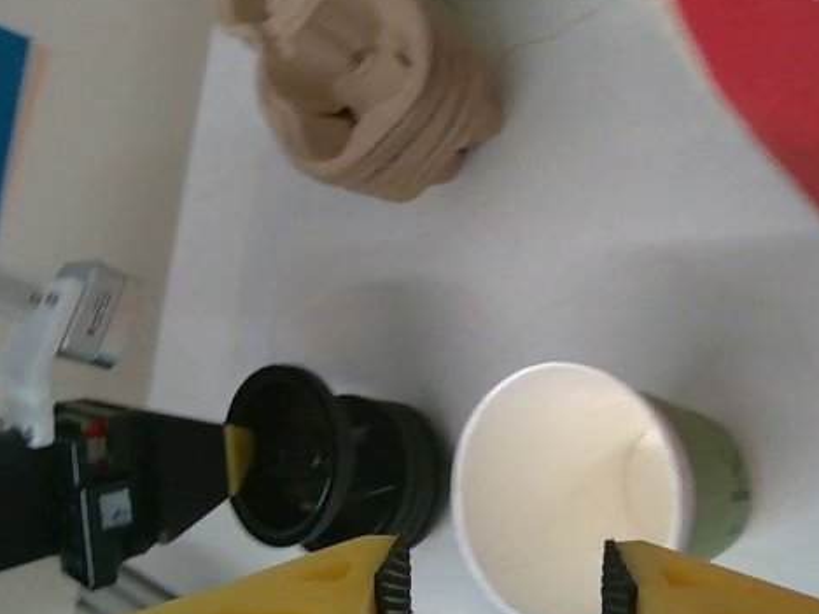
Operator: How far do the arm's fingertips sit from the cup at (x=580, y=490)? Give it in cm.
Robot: 21.2
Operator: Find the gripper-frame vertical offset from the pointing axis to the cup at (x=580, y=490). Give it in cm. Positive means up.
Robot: -12.7
